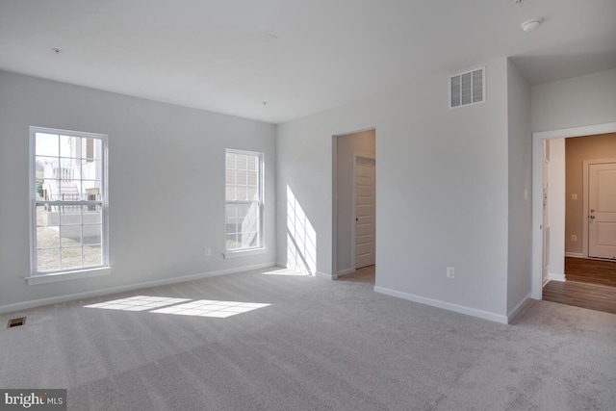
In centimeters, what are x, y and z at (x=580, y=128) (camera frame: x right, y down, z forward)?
(318, -90, 373)

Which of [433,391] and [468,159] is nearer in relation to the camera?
[433,391]

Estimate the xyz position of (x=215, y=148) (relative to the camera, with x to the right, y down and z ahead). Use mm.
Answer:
(-1560, -954, 5383)

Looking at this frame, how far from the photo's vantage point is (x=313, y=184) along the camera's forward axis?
5.46 m

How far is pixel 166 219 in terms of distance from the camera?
4863mm

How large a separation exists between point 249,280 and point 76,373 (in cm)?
281

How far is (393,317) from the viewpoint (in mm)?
3494

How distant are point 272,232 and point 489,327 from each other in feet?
13.0

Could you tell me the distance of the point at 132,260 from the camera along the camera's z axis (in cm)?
455

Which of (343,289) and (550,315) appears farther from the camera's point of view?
(343,289)

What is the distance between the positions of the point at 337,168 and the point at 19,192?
4.19m

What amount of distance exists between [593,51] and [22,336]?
20.0 ft

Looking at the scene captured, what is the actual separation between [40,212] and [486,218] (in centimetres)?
525

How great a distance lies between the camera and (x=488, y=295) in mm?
3441

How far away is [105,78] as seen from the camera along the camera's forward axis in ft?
12.6

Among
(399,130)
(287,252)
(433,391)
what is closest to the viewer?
(433,391)

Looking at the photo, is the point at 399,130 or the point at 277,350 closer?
the point at 277,350

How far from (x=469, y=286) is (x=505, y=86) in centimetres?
217

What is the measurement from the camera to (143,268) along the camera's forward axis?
4660 millimetres

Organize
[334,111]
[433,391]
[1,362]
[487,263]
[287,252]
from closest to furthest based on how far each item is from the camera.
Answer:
1. [433,391]
2. [1,362]
3. [487,263]
4. [334,111]
5. [287,252]

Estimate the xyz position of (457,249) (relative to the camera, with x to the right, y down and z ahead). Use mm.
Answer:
(1724, 510, 3691)

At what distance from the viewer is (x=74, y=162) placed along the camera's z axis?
421 centimetres

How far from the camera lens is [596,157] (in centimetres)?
657
